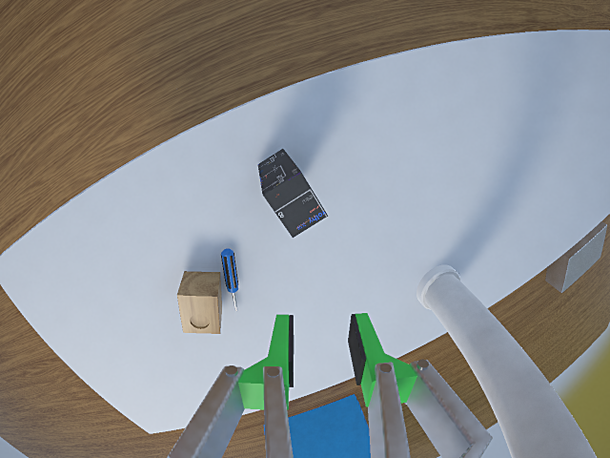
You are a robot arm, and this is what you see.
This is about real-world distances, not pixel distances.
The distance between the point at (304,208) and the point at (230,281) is 207mm.
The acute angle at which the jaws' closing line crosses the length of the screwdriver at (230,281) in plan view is 89°.
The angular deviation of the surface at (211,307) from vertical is 90°.
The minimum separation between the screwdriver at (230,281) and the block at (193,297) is 6mm.
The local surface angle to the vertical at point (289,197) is 90°.
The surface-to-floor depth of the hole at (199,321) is 4mm.
